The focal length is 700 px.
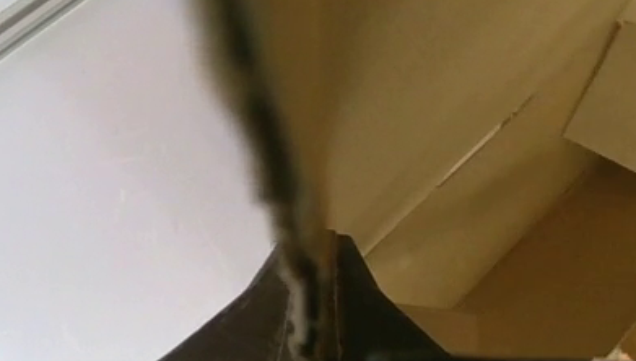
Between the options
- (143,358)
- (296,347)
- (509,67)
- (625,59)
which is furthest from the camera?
(143,358)

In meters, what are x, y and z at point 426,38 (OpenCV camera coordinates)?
(0.026, -0.033, 0.163)

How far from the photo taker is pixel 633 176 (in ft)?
1.040

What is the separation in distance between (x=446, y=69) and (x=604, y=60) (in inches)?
5.81

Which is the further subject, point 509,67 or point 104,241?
point 104,241

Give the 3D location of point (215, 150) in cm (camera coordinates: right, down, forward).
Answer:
(-11.5, -3.4, 78.3)

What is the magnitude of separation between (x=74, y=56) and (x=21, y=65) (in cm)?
5.6

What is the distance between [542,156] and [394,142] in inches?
5.18

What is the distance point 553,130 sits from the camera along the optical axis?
11.38 inches

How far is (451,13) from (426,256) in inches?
4.30

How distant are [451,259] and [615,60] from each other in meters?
0.114

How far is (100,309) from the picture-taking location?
0.738m

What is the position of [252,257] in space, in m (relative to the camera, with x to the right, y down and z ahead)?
(-0.072, 0.085, 0.775)

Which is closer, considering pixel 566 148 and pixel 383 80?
pixel 383 80

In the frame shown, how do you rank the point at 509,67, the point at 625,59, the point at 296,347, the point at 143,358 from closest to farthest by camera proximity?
the point at 296,347 < the point at 509,67 < the point at 625,59 < the point at 143,358

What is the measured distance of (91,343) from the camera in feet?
2.400

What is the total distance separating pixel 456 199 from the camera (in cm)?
24.4

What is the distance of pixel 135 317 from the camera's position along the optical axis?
0.743 metres

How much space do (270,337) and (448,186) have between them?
15.4cm

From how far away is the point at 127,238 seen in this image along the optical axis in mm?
753

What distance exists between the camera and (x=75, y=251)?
2.433ft

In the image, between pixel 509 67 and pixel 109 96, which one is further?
pixel 109 96

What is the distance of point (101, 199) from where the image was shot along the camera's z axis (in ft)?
2.473
